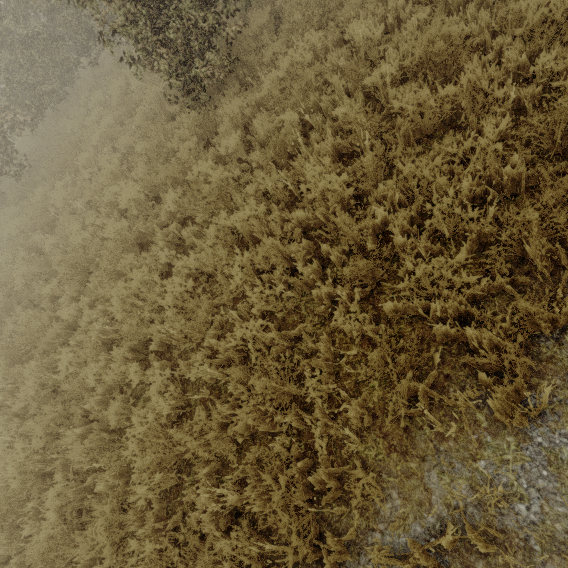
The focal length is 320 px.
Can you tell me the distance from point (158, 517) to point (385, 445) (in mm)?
2852

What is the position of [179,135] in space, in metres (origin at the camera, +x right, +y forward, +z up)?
(-2.25, 6.76, 3.20)

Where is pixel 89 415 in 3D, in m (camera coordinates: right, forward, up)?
(-3.26, 5.31, -2.19)

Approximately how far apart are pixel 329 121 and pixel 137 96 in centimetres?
676

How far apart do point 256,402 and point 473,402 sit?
2121 mm

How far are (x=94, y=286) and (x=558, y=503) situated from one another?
711 centimetres

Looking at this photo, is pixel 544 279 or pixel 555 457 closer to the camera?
pixel 555 457

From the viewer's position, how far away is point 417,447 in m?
2.94

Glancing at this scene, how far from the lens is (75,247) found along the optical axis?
7.37m

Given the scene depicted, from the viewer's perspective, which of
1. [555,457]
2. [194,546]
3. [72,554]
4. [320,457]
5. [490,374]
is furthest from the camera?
[72,554]

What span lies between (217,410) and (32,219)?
9.47m

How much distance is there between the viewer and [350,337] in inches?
146

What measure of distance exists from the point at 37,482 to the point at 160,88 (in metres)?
8.73

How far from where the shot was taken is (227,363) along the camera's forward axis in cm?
433

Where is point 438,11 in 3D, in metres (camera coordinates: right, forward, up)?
(2.30, 4.76, 4.07)

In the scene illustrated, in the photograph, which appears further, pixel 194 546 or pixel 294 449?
pixel 194 546

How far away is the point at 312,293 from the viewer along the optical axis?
382cm

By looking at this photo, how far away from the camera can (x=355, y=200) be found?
443 cm

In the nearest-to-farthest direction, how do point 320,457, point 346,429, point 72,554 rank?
1. point 320,457
2. point 346,429
3. point 72,554

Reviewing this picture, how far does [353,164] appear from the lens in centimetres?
429

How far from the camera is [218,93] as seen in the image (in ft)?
24.8

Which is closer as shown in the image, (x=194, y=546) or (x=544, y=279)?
(x=544, y=279)

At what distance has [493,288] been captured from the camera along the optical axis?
10.2ft
